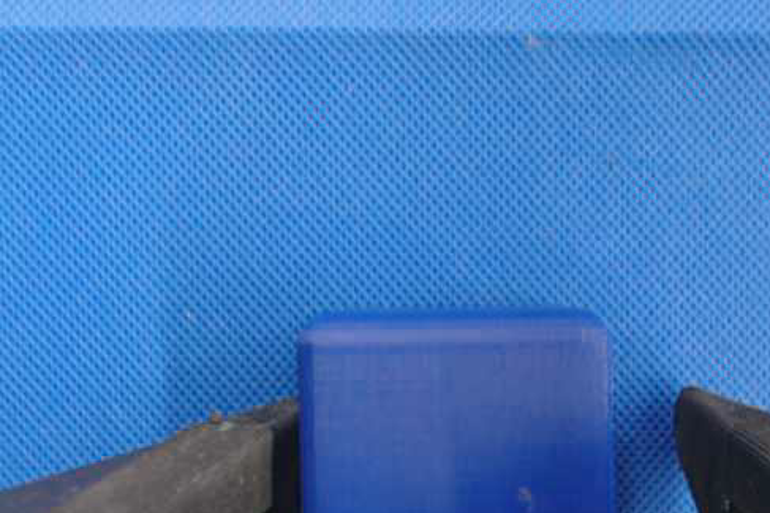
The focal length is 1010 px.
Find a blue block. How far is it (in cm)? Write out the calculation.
Position in the image: (459, 471)
Edge pixels: (303, 468), (613, 460)
Span in the image = sqrt((613 - 303)^2 + (468 - 460)^2) = 310 px
Actual span: about 4.2 cm
Depth = focal length * actual span / span in the image = 1010 * 4.2 / 310 = 13.7 cm
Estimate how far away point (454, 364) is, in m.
0.137
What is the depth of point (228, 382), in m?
0.172
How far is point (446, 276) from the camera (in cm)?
17.2
